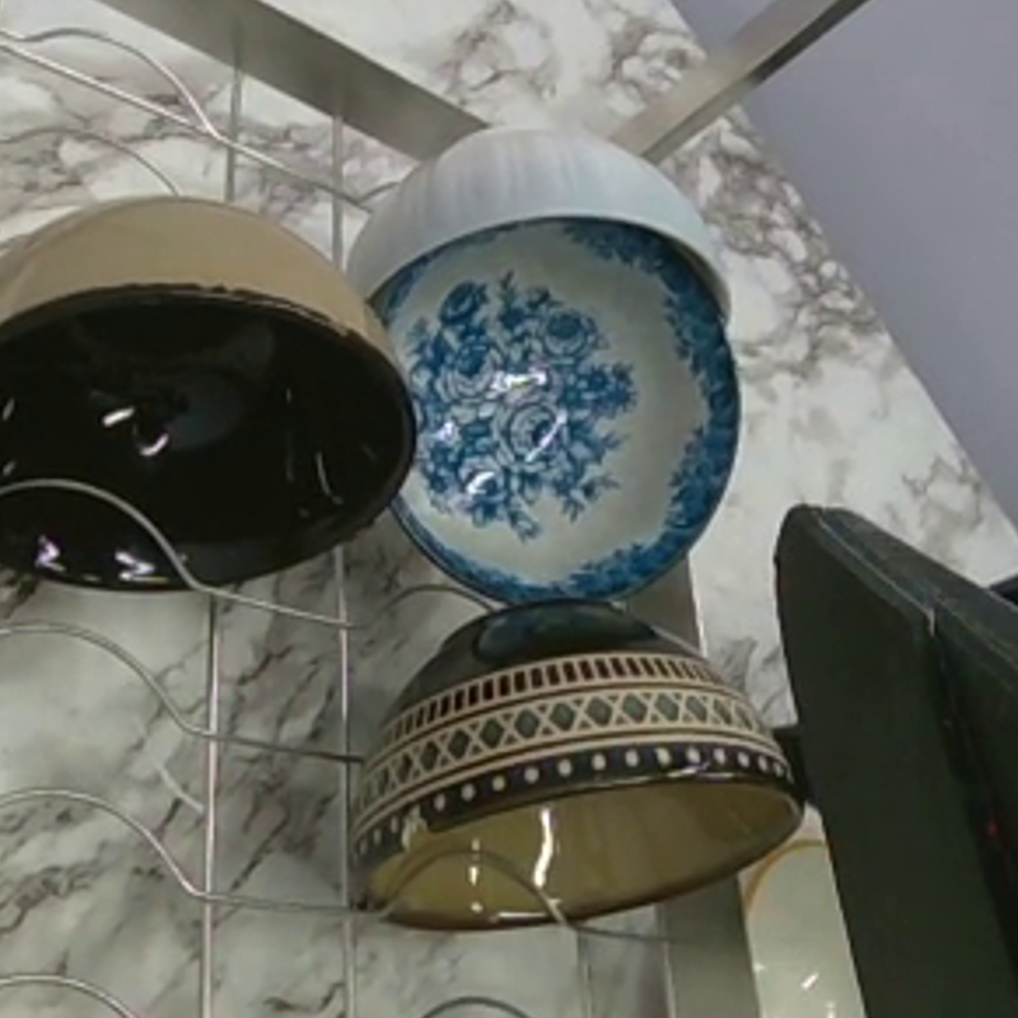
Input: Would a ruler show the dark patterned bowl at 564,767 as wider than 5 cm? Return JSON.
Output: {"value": true}
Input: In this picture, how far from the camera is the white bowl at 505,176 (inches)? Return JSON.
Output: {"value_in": 14.6}
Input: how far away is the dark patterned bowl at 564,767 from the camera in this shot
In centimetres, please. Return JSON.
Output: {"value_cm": 30.6}
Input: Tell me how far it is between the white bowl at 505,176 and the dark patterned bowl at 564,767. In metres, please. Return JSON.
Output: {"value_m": 0.156}
